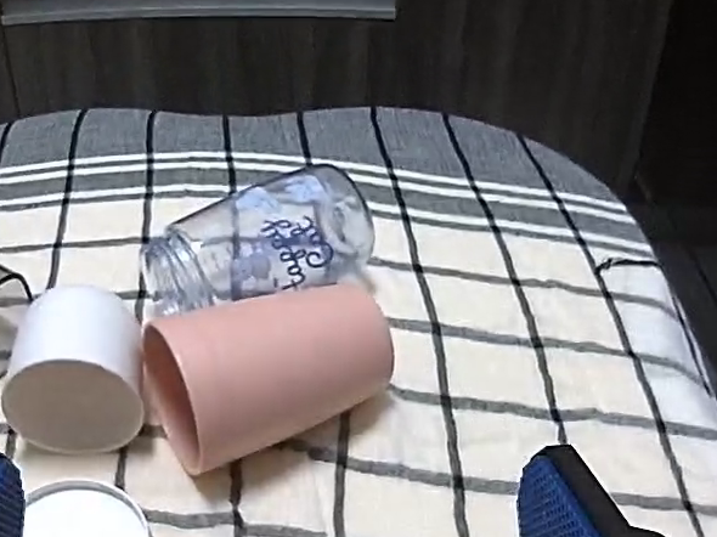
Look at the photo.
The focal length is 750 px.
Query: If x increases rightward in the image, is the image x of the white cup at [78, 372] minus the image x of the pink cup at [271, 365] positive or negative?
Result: Negative
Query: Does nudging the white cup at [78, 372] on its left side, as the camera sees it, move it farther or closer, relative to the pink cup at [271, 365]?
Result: Closer
